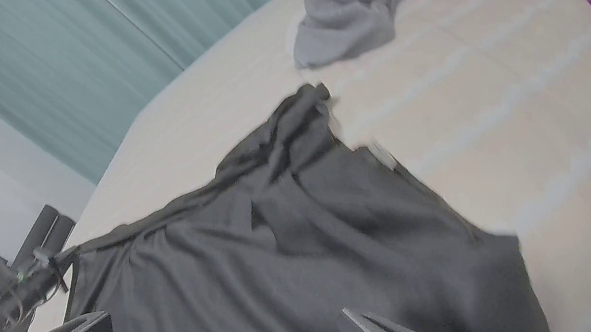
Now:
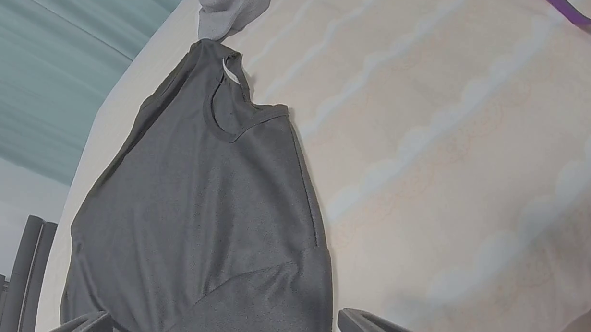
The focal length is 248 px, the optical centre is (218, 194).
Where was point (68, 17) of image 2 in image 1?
[125, 13]
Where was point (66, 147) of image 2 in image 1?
[97, 144]
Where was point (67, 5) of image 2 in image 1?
[127, 1]
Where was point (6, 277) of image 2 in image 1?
[9, 261]
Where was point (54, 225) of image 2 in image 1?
[70, 221]
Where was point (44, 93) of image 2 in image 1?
[86, 85]
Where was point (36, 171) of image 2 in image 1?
[62, 161]
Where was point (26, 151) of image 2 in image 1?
[56, 139]
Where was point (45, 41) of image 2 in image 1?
[97, 33]
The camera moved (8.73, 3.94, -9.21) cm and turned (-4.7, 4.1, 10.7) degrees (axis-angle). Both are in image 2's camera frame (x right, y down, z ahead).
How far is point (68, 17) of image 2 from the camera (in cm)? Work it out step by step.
In image 1: (125, 13)
Lens distortion: too large to triangulate
Estimated depth ≈ 123.4 cm
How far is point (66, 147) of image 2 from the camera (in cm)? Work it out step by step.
In image 1: (97, 144)
Lens distortion: too large to triangulate
Estimated depth ≈ 209.9 cm
